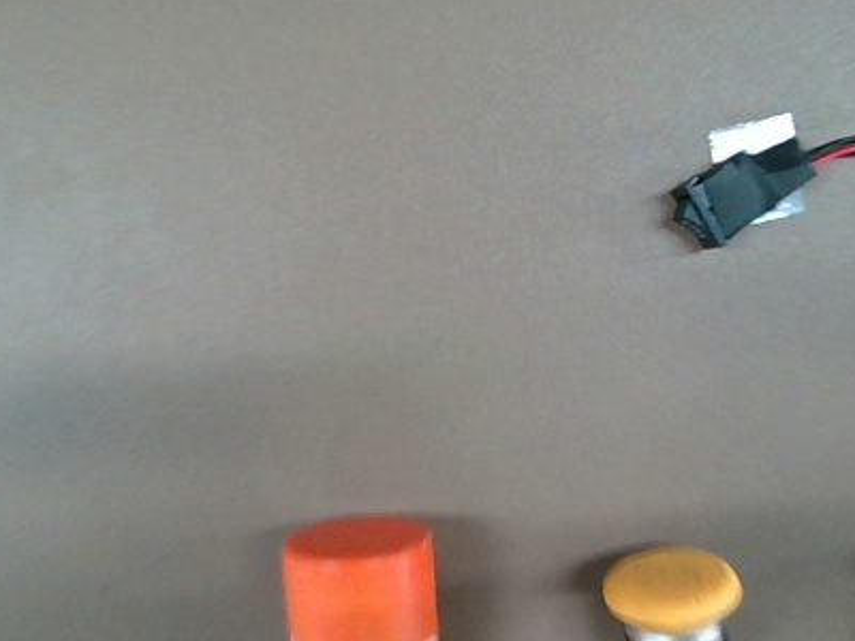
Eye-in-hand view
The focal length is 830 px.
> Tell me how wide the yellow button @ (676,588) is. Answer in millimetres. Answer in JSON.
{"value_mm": 39}
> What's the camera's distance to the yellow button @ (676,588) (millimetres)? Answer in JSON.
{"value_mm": 243}
